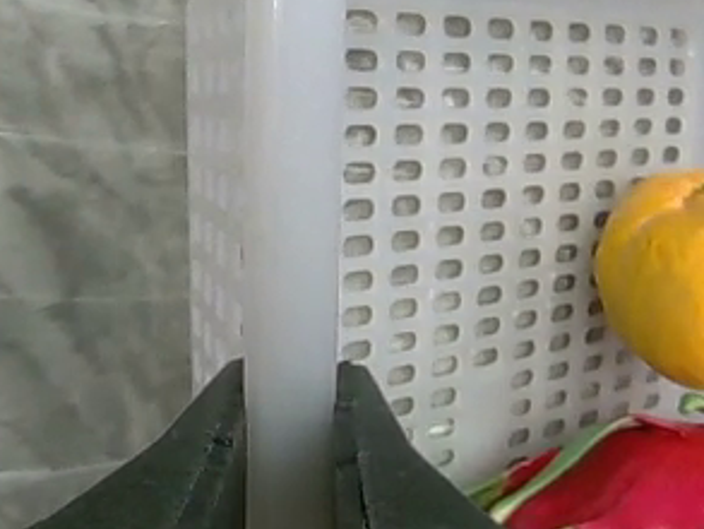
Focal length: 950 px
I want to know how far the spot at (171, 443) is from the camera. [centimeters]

10.5 cm

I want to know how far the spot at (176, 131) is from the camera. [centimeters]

21.9 cm

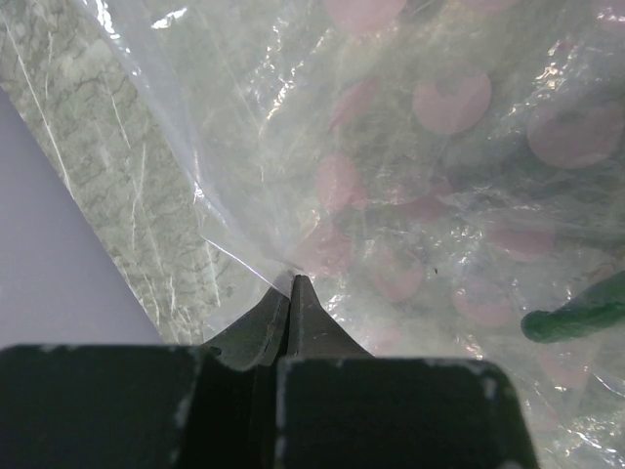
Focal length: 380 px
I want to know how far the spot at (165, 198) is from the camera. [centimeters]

24.4 cm

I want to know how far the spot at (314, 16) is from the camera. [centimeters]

15.1 cm

